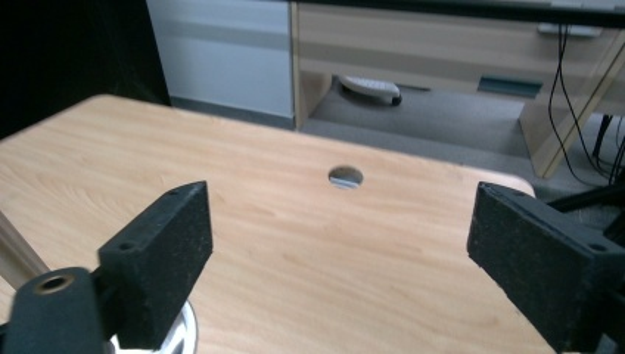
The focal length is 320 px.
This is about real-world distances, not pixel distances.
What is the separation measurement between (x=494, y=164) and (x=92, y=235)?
5.116ft

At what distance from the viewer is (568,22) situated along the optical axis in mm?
845

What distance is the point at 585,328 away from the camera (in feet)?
0.20

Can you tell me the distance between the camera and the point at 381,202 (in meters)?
0.41

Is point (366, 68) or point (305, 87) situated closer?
point (366, 68)

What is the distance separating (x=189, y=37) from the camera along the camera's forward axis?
5.275 feet

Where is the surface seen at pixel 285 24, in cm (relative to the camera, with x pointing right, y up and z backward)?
(-11.7, 66.4, -139.2)

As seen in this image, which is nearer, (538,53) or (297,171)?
(297,171)

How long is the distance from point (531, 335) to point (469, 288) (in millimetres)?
60

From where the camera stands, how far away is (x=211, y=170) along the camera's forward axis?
18.25 inches

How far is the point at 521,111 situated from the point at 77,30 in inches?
95.16

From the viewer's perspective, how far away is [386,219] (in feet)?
1.29

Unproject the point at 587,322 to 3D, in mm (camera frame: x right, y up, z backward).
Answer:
(52, -28, -61)

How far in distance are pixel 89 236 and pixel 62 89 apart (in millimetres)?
1628

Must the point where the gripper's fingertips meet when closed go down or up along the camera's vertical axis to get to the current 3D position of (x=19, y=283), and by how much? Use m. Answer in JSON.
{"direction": "down", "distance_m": 0.052}

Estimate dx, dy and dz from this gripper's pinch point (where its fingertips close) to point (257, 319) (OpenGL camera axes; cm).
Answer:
(-5.9, -12.4, -18.0)

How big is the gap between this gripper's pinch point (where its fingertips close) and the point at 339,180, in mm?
338

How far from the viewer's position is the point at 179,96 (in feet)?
6.14

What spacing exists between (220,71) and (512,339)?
5.499ft

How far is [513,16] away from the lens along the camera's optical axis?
862 millimetres

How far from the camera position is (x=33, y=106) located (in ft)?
4.82

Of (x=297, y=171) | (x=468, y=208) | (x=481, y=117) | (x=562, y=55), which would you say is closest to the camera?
(x=468, y=208)

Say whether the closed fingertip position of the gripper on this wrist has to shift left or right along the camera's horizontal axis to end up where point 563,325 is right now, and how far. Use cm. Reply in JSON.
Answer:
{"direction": "right", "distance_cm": 4.1}

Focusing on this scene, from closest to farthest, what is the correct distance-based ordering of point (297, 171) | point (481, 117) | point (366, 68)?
point (297, 171)
point (366, 68)
point (481, 117)

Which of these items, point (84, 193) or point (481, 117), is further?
point (481, 117)

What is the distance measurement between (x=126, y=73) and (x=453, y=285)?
5.177 ft

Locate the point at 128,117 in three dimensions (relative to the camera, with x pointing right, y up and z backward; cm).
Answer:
(-33.7, 10.9, -58.7)
